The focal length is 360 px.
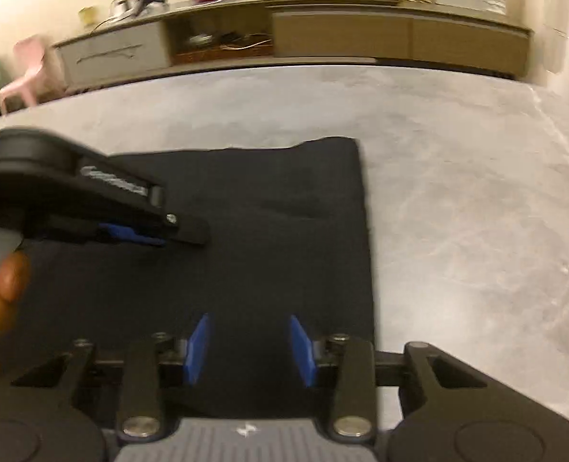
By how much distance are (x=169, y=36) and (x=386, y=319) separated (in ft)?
5.217

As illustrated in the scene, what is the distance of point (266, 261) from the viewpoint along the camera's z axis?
218 millimetres

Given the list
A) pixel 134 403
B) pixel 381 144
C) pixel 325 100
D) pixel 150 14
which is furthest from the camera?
pixel 150 14

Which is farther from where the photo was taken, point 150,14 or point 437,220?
point 150,14

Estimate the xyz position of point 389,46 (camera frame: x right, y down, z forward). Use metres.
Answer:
(0.432, -0.739, 1.246)

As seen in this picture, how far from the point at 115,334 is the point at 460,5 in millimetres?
1744

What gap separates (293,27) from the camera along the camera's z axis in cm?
125.4

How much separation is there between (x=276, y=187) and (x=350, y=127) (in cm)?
12.6

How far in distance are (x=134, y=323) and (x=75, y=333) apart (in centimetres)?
3.8

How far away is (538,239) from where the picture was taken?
0.719 ft

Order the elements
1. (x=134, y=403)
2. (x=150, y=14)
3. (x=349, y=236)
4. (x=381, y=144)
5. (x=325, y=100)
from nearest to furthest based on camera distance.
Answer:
(x=134, y=403) < (x=349, y=236) < (x=381, y=144) < (x=325, y=100) < (x=150, y=14)

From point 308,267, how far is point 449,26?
139.8cm

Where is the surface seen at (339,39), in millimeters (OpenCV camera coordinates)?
(232, -762, 1261)

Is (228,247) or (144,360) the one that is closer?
(144,360)

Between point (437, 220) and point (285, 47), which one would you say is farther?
point (285, 47)

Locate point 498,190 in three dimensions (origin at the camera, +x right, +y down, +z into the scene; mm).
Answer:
(182, -35, 261)

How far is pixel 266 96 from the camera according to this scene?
0.411 metres

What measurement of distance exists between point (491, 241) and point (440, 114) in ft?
0.642

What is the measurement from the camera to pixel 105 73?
4.723 ft

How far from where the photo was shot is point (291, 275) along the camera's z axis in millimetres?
210

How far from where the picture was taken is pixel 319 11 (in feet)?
3.942

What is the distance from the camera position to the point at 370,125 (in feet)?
1.128

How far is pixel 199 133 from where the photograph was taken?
1.176 feet
